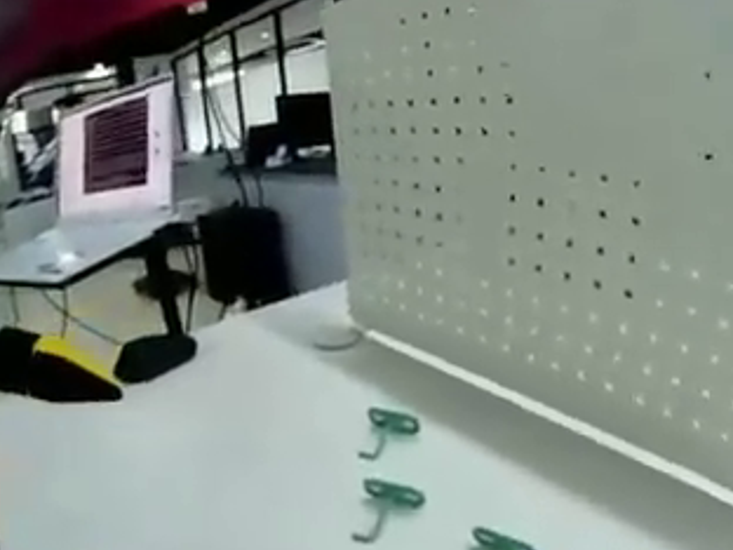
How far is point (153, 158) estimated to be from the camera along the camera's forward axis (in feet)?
2.441

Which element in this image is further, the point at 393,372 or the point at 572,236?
the point at 393,372

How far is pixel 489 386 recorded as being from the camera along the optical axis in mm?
447

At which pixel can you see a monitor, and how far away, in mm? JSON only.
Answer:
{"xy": [116, 146], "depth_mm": 776}

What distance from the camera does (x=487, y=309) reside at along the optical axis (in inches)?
16.79

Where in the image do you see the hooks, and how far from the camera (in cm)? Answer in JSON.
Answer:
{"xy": [386, 501], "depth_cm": 31.2}

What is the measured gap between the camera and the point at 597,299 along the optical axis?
341mm

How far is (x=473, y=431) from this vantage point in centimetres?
38.6

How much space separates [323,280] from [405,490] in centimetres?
228.5

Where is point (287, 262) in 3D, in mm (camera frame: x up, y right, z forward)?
(73, -428, 2702)

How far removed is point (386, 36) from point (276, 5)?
526.0 cm

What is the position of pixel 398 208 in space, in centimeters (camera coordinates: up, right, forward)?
(6.5, 3.1, 47.9)

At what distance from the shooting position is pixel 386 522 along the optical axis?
11.56 inches

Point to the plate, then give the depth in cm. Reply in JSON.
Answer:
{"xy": [673, 205], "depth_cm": 28.0}

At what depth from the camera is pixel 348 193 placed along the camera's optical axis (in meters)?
0.530

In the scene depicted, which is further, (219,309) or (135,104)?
(219,309)

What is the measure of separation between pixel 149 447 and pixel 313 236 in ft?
7.113

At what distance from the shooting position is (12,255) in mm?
729

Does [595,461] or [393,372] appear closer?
[595,461]

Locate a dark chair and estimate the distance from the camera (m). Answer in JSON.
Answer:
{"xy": [238, 252], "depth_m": 2.642}

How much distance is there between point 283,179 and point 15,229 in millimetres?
2429
